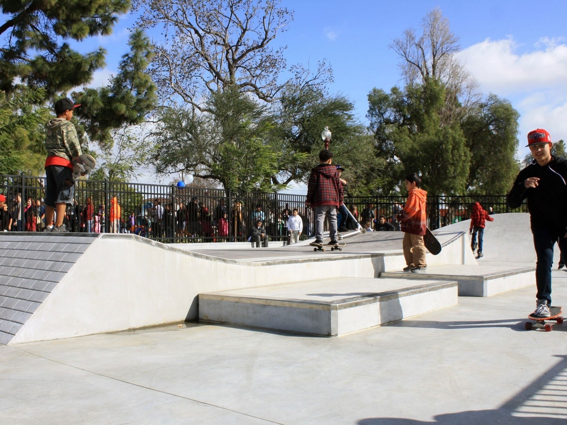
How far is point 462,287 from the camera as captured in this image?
771 centimetres

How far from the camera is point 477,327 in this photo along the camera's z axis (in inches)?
200

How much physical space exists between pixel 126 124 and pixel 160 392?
22.9m

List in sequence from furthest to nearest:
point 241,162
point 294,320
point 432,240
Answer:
point 241,162 > point 432,240 > point 294,320

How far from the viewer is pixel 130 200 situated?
49.3 feet

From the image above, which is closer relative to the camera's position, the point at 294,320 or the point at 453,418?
the point at 453,418

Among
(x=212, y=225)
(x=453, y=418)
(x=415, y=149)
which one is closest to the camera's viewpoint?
(x=453, y=418)

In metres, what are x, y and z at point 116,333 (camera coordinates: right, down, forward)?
(-1.54, 1.11, 4.81)

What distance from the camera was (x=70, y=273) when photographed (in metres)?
4.56

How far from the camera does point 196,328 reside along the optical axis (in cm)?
515

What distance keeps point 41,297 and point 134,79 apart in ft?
66.7

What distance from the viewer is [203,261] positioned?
5.74m

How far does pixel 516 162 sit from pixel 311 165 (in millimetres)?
16355

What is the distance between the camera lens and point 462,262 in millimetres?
11332

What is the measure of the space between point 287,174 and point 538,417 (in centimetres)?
3367

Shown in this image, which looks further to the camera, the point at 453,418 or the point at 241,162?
the point at 241,162

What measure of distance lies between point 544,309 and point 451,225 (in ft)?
44.7

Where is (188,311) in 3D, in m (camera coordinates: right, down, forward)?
(-1.01, 1.05, 5.55)

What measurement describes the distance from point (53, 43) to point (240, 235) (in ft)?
38.3

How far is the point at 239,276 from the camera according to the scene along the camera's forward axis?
6.17 metres

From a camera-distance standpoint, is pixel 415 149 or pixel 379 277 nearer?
pixel 379 277

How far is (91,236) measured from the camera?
192 inches

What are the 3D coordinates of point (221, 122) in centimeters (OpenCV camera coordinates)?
(-362, -525, 3057)
